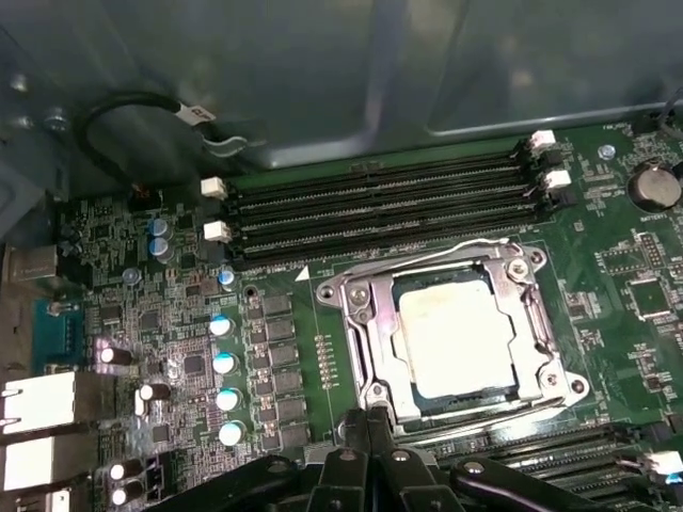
Swinging the camera to the left, is the cpu lost from view earlier or later than the middle of the current shot?
Answer: earlier
Would lifting the green motherboard @ <140, 321> straight up in the picture leave it on the right side of the image?
Answer: no
